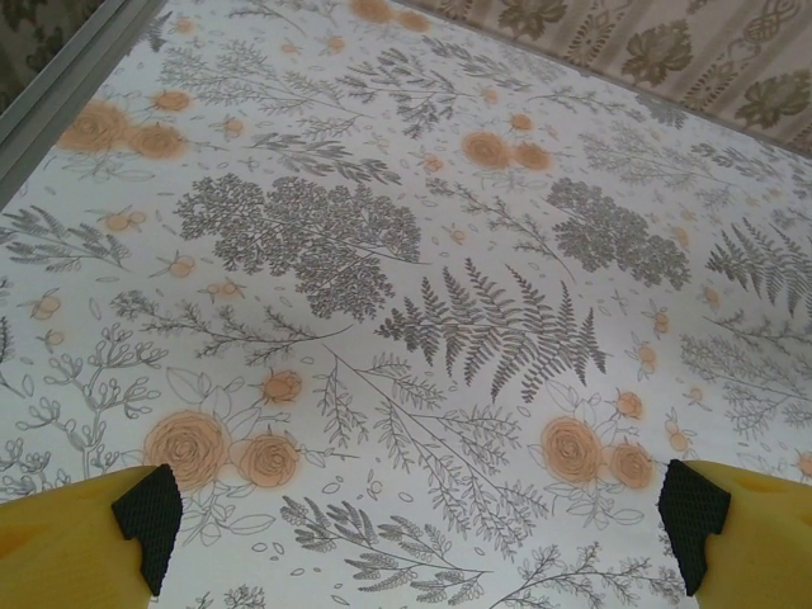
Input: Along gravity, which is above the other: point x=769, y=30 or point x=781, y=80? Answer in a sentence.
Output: Point x=769, y=30 is higher.
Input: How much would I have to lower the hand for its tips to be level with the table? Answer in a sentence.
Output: The drop is 174 millimeters.
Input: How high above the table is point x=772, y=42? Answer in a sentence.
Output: It's 68 millimeters up.
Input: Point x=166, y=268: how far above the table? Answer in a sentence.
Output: Its height is 0 millimeters.
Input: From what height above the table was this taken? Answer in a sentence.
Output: The camera is at 270 millimeters.
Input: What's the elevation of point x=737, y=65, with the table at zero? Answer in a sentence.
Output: Its height is 40 millimeters.
